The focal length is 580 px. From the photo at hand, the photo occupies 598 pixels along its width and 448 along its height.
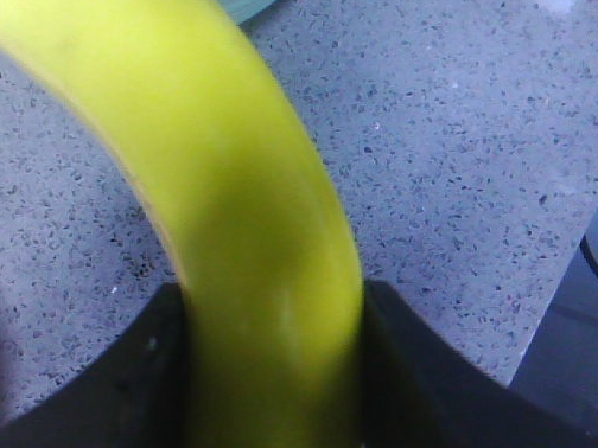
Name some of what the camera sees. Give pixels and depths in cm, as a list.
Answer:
- banana [236, 222]: 8.9 cm

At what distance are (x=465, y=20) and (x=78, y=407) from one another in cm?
23.8

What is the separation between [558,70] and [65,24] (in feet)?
0.751

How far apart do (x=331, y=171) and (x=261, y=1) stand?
7.8 centimetres

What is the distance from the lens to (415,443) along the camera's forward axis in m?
0.063

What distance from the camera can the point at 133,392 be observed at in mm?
74

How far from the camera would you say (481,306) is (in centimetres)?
23.7

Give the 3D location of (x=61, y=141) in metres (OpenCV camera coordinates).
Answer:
(-0.096, -0.033, 0.231)

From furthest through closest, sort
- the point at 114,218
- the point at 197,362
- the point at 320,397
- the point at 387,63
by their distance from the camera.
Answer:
1. the point at 387,63
2. the point at 114,218
3. the point at 197,362
4. the point at 320,397

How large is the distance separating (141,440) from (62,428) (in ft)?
0.036

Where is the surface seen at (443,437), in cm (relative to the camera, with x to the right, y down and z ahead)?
(1.6, 2.3, 6.7)

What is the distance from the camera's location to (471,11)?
257mm

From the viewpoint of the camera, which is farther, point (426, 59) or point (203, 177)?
point (426, 59)

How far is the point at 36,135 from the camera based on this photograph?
0.230 m

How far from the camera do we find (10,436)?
6.5 cm

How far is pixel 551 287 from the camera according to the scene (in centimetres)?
24.1

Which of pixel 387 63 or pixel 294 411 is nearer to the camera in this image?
pixel 294 411

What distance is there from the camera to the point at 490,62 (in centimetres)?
25.4
